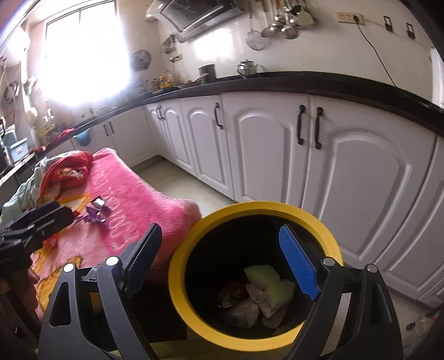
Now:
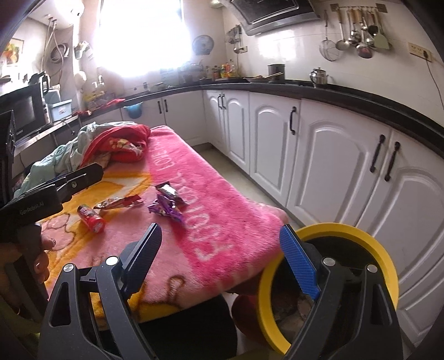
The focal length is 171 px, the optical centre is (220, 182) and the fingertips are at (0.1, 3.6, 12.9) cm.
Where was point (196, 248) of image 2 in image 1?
[113, 242]
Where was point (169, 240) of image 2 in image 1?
[97, 240]
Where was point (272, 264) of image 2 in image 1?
[182, 248]
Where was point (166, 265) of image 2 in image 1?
[94, 258]
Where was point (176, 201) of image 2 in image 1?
[103, 209]
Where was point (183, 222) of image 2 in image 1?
[107, 225]
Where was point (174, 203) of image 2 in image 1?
[100, 211]
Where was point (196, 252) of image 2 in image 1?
[113, 245]
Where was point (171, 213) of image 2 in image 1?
[96, 219]
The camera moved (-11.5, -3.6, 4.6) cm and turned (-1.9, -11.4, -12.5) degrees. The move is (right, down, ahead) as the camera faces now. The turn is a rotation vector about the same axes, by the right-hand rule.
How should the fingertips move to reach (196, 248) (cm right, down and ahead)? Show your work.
In image 1: (113, 242)
Lens distortion: too large to triangulate
Depth by eye ≈ 22.5 cm
Right of the camera ≈ -3.3 cm
Down from the camera ≈ 9.4 cm
Offset = (right, down, depth) − fingertips = (-3.3, 9.4, 22.5) − (0.1, 3.6, 12.9) = (-3.4, 5.8, 9.6) cm
Between the fingers? no
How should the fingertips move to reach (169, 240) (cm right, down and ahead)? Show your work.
In image 1: (97, 240)
Lens distortion: too large to triangulate
Depth by eye ≈ 23.9 cm
Right of the camera ≈ -7.7 cm
Down from the camera ≈ 8.8 cm
Offset = (right, down, depth) − fingertips = (-7.7, 8.8, 23.9) − (0.1, 3.6, 12.9) = (-7.8, 5.2, 11.0) cm
Between the fingers? no
